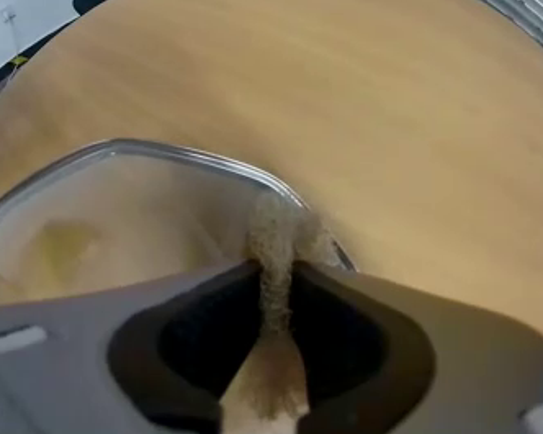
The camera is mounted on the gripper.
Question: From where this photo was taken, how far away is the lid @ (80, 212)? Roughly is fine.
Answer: 6 in

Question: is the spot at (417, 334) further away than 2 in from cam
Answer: Yes

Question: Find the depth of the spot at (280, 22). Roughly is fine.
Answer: 8 in

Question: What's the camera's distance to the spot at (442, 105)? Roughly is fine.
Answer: 7 in

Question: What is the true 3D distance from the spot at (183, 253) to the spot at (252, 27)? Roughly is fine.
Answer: 8 in

